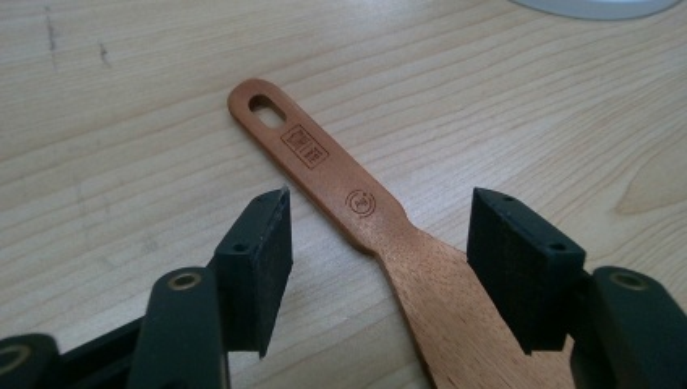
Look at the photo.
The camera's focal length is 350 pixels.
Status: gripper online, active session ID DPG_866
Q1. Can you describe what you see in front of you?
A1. I see a brown wooden utensil with a hole in its handle and two dark marks on it, lying on a light wood-grain surface. My two black gripper fingers are on either side of it, and part of a pale rounded object shows at the top right edge.

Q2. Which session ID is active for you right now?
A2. The active session ID is DPG_866.

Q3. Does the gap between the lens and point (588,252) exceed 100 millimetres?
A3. Yes

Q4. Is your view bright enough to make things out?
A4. Yes, the light is soft and a little dim, but things are clear enough to make out.

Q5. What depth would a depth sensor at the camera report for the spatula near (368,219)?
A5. 136 millimetres

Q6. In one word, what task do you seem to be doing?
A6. Grasping

